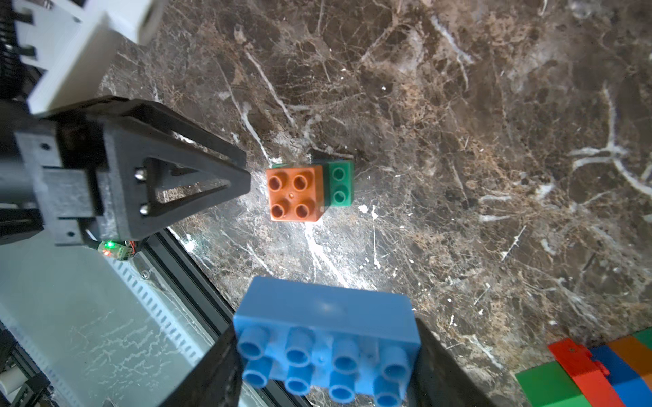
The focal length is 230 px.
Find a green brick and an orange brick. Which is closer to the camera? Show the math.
Green brick: pixel (546, 383), depth ≈ 20.4 cm
Orange brick: pixel (295, 185), depth ≈ 13.8 cm
Compare the depths: 13.8 < 20.4
Answer: orange brick
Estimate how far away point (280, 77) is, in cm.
22.4
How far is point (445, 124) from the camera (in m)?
0.197
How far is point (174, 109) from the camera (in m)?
0.263
